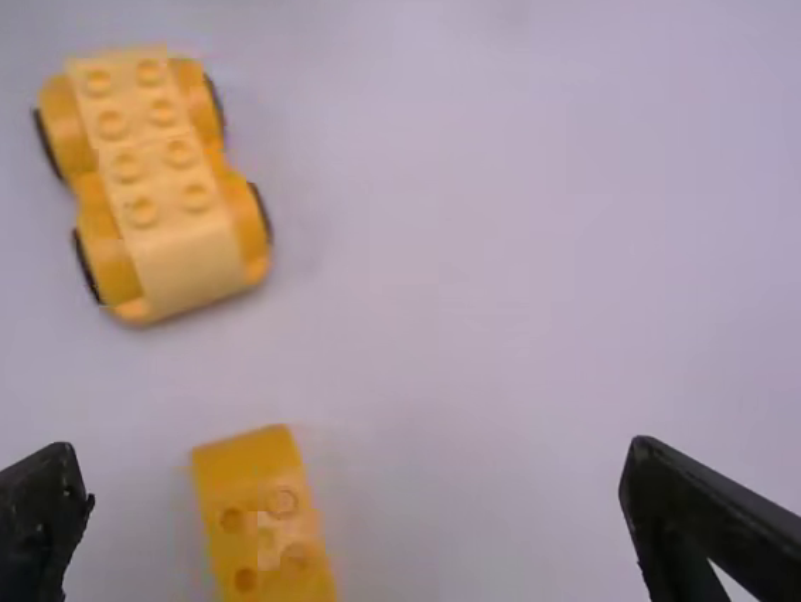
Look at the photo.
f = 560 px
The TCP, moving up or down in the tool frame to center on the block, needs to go 0.058 m down.
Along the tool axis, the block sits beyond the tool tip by 0.039 m.
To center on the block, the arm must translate left.
